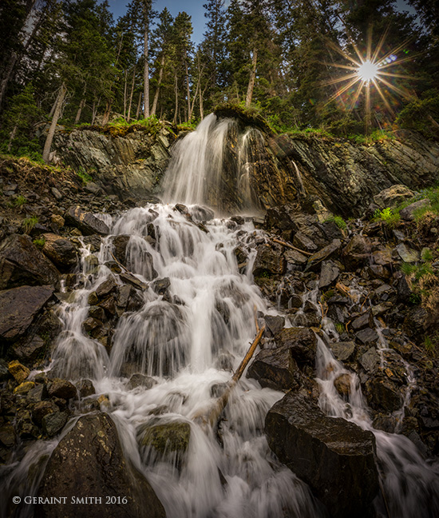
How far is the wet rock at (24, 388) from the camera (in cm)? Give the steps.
Edges: (13, 391), (34, 383)
Actual size ≈ 40.7 cm
Size in pixels = √((34 − 13)² + (391 − 383)²) = 22 px
Focal length ≈ 220 px
Distance = focal length × actual size / size in pixels = 220 × 40.7 / 22 = 407.0 cm
